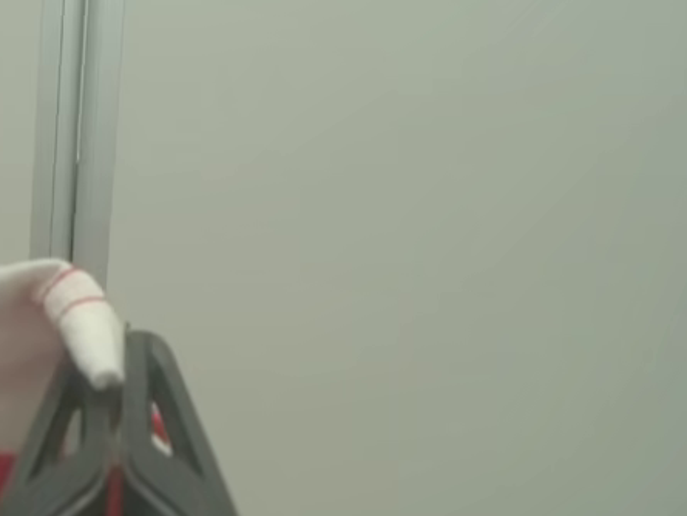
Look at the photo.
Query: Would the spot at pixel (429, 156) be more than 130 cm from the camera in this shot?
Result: No
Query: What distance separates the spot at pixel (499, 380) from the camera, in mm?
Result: About 684 mm
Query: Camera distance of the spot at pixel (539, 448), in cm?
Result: About 68.7 cm
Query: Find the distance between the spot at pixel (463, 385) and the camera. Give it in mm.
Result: About 680 mm
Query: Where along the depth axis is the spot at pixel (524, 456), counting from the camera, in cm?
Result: About 68.6 cm
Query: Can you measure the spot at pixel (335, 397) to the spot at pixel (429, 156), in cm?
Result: About 21.2 cm
